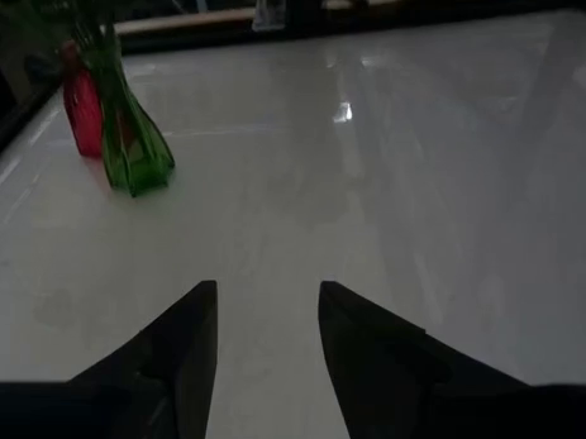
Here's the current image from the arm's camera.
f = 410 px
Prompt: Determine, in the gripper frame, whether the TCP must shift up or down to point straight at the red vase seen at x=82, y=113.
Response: up

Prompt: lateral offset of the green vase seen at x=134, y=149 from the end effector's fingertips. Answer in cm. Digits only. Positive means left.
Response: 9.8

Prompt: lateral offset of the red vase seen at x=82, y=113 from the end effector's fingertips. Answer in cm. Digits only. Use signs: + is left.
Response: 15.9

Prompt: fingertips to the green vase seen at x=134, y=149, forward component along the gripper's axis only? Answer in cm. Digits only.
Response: 26.0

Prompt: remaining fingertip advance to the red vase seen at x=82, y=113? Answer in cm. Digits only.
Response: 31.2

